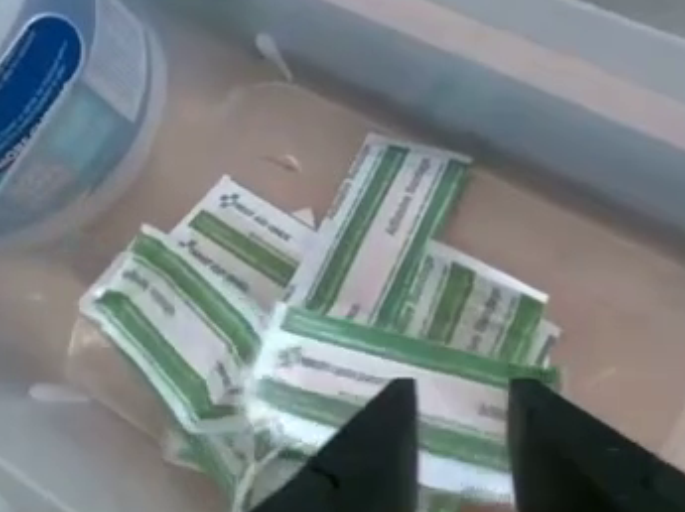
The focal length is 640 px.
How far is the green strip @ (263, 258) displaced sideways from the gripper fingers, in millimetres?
left 54 millimetres

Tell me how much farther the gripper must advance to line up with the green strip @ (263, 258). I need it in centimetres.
8.5 centimetres

